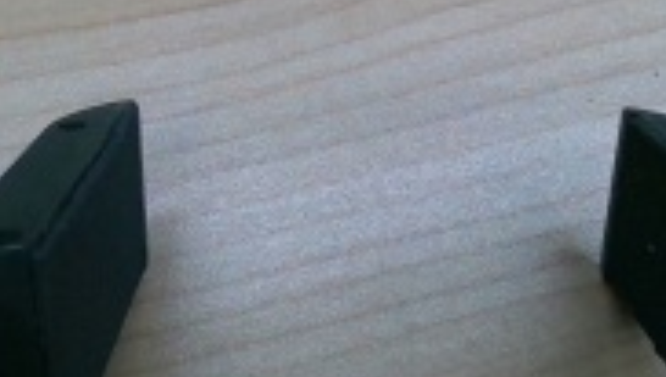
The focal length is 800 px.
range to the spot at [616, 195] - 9.5 cm
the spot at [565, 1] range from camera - 13.2 cm
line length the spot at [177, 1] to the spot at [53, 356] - 7.6 cm
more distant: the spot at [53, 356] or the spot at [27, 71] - the spot at [27, 71]
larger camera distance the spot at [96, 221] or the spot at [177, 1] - the spot at [177, 1]
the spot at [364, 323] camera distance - 10.9 cm
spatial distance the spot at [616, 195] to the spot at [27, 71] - 8.8 cm
